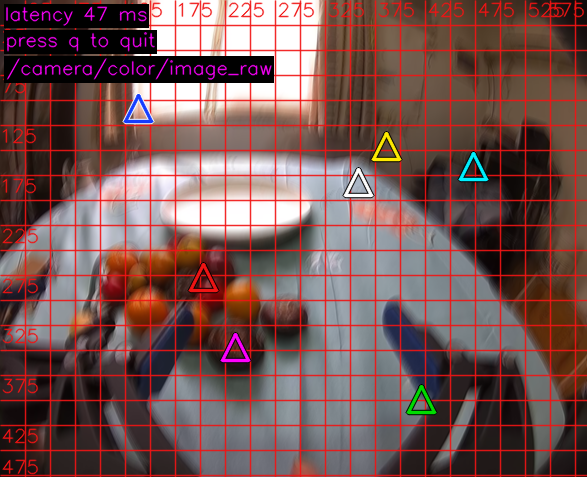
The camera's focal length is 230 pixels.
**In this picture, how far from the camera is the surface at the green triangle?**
12.7 centimeters.

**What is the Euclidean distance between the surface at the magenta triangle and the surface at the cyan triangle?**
161.0 centimeters.

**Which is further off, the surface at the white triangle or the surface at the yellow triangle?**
The surface at the yellow triangle.

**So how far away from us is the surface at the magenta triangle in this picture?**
15.4 centimeters.

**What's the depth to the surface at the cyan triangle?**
103.9 centimeters.

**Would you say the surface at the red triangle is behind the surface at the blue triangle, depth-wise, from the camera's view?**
Nope.

